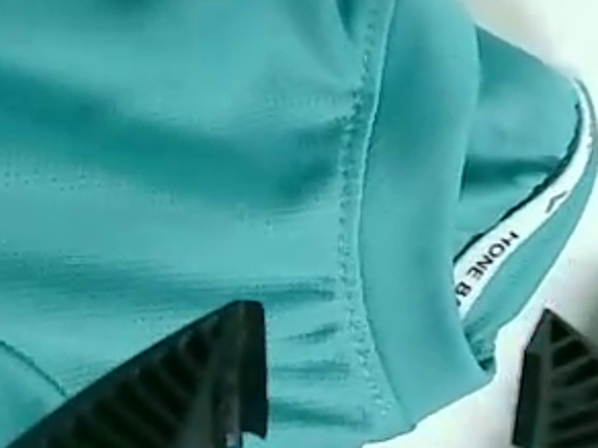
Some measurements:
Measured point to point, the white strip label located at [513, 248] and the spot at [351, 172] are 3.9 centimetres apart.
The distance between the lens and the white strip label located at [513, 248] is 19.1 centimetres.
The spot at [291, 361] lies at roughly 19.3 centimetres from the camera.
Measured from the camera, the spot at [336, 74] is 17.6 centimetres away.
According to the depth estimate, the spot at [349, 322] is 19.0 centimetres from the camera.
